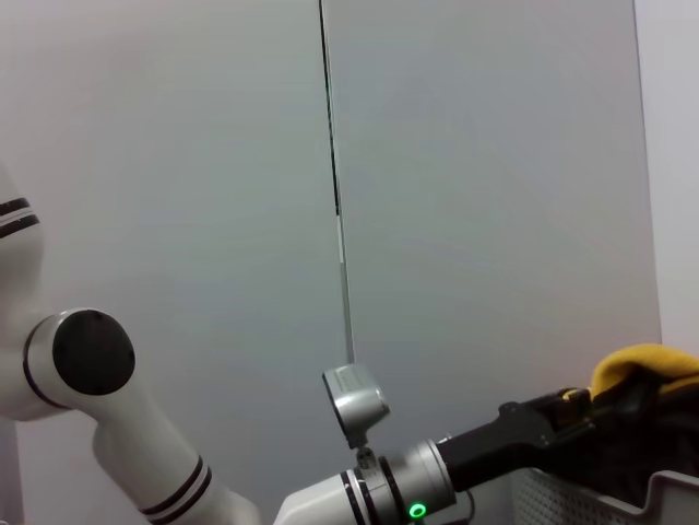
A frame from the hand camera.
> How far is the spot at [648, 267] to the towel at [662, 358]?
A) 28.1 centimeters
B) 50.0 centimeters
A
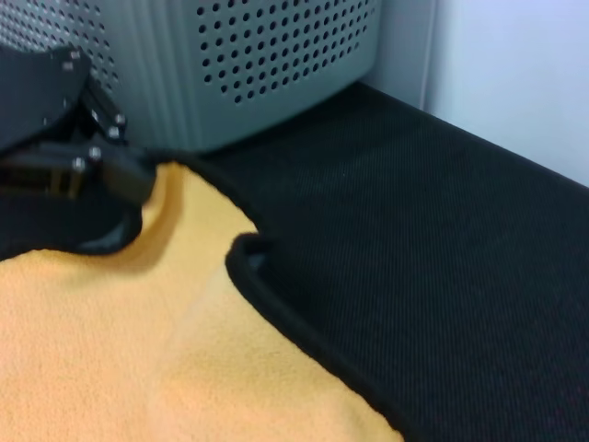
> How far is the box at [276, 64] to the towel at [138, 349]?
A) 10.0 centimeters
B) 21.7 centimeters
B
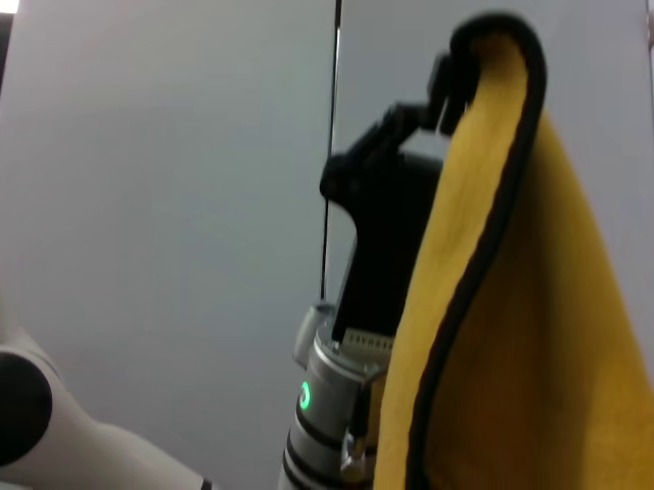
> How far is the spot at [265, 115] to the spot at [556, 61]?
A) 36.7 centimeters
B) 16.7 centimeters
A
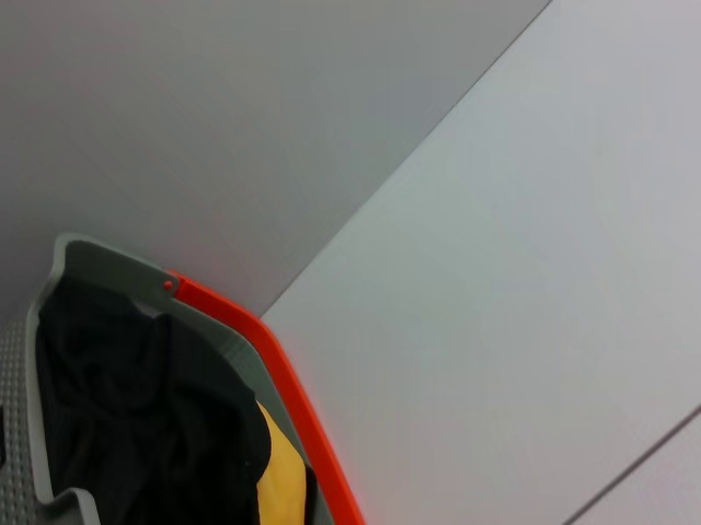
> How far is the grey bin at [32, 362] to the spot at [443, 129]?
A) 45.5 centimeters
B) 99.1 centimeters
A
